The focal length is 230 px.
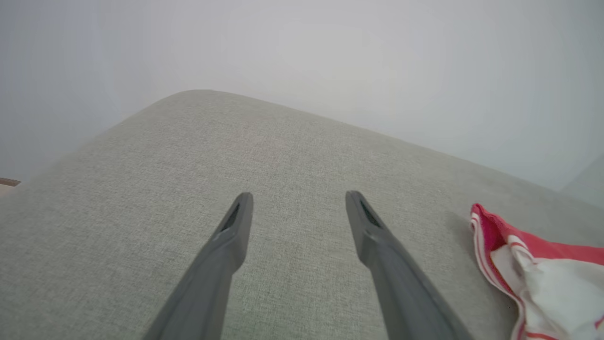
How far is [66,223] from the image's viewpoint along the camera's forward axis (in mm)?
178

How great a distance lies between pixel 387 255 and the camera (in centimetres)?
6.7

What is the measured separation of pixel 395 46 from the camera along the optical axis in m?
0.482

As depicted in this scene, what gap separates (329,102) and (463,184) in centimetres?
35.2

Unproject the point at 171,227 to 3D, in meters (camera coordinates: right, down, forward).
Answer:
(-0.107, 0.054, 0.189)

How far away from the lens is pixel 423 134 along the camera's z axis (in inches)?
23.36

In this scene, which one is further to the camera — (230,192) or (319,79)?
(319,79)

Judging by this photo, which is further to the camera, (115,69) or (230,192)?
(115,69)

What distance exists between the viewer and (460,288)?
0.633 feet

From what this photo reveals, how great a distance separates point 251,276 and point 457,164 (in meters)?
0.333

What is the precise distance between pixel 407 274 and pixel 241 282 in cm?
14.1

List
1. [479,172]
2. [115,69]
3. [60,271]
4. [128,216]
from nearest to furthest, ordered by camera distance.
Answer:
1. [60,271]
2. [128,216]
3. [479,172]
4. [115,69]

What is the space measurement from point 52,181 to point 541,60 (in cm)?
83.0

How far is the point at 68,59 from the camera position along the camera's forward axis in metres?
0.534

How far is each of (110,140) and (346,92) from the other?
0.460 meters

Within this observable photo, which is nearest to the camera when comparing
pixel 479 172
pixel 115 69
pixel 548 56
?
pixel 479 172

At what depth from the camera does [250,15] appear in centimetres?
47.6

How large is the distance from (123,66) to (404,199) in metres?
0.713

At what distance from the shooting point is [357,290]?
0.586ft

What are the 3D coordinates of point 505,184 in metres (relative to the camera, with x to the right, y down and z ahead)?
(0.291, 0.031, 0.319)

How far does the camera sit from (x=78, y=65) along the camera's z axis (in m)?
0.559

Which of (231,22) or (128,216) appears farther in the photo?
(231,22)

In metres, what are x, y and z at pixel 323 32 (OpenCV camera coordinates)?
(0.047, -0.274, 0.481)
